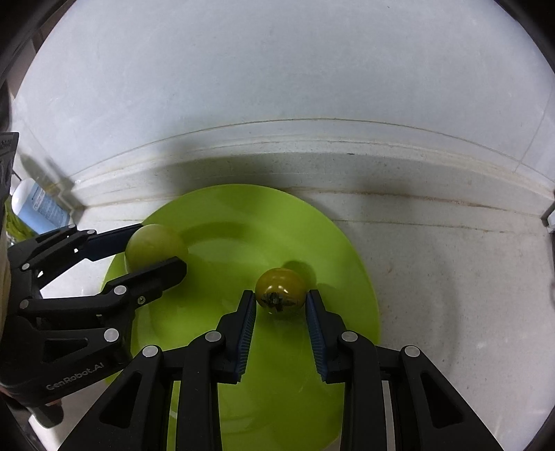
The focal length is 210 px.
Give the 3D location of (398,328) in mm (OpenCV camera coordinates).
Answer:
(81, 62, 120)

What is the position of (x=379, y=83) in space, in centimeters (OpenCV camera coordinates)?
(6.4, -10.1, 10.0)

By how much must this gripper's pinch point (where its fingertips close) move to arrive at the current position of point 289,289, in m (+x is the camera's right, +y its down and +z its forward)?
(0.004, -0.009, -0.016)

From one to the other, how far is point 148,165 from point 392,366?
0.789ft

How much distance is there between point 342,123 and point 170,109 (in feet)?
0.442

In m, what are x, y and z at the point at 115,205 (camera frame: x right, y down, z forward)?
(-0.228, -0.046, 0.227)

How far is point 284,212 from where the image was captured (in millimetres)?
154

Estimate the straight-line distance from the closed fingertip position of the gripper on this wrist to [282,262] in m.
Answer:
0.026

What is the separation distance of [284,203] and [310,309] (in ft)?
0.271

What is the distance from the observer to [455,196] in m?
0.151

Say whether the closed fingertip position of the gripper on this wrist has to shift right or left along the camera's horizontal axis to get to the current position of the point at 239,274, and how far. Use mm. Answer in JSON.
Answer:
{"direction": "left", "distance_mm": 31}

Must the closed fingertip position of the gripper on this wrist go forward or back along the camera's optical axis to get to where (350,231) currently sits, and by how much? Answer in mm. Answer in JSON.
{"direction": "forward", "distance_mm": 32}

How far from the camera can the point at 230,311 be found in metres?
0.139

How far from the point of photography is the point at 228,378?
0.064m

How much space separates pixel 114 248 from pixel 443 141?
269 mm

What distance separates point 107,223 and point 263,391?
26.7 cm

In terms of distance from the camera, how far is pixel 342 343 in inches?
2.82

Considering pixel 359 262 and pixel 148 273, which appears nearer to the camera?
pixel 148 273

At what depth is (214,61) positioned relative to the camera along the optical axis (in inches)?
3.87

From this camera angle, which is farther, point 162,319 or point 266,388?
point 162,319

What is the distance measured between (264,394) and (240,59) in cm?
21.2

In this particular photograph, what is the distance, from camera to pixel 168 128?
149mm

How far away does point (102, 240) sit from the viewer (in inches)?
4.44

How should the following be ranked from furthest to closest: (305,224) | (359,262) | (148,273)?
(305,224) > (359,262) > (148,273)

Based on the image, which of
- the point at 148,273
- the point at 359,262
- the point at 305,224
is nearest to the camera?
the point at 148,273

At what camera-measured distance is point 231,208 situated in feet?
0.544

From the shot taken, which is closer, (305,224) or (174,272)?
(174,272)
